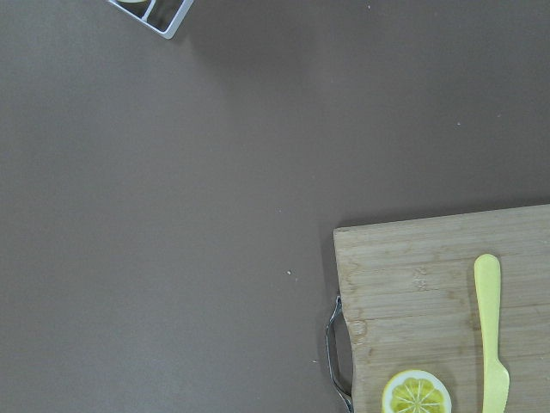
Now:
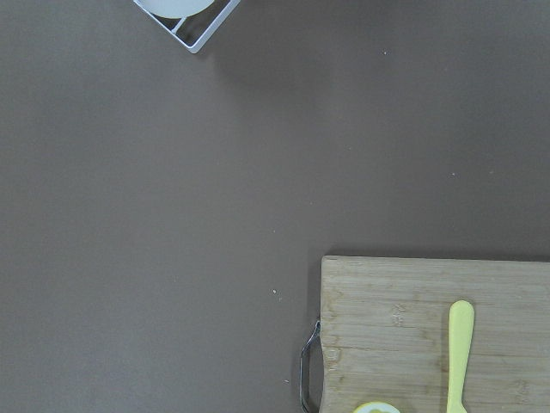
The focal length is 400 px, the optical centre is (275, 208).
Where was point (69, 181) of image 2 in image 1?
[63, 191]
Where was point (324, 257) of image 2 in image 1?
[335, 230]
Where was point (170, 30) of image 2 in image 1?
[140, 18]
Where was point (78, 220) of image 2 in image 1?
[79, 230]
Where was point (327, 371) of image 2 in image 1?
[355, 345]
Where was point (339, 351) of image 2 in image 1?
[364, 324]
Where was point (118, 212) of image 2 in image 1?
[117, 216]
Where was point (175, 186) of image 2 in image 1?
[171, 180]
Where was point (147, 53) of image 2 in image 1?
[120, 46]
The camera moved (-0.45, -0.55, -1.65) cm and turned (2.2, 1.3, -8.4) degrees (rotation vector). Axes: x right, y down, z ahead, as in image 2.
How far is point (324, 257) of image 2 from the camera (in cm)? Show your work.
In image 1: (335, 230)
Lens distortion: small
With the camera's turn undone = (335, 230) rotated by (-2.2, -1.3, 8.4) degrees = (321, 253)
Parallax in y = 253 − 257 = -4 px, too small to triangulate
Estimated depth ≈ 38.7 cm
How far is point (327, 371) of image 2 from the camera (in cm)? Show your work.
In image 1: (355, 345)
Lens distortion: small
With the camera's turn undone = (355, 345) rotated by (-2.2, -1.3, 8.4) degrees = (325, 372)
Parallax in x = 325 − 327 = -2 px, too small to triangulate
Estimated depth ≈ 38.5 cm
